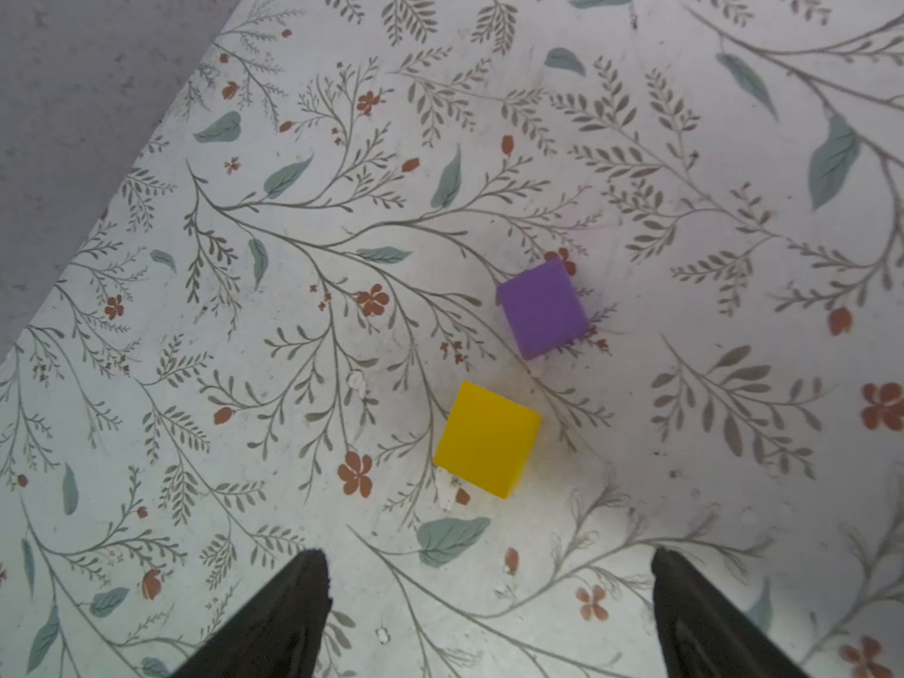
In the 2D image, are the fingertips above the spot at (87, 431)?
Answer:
No.
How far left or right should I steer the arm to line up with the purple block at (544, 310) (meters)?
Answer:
0.023 m right.
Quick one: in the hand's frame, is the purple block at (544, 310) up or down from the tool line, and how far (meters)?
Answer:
0.028 m up.
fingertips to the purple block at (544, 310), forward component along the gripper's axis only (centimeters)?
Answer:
8.7 cm.
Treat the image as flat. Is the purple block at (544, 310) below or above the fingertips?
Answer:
Above.
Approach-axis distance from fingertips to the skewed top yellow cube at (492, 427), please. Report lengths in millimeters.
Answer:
52 mm.
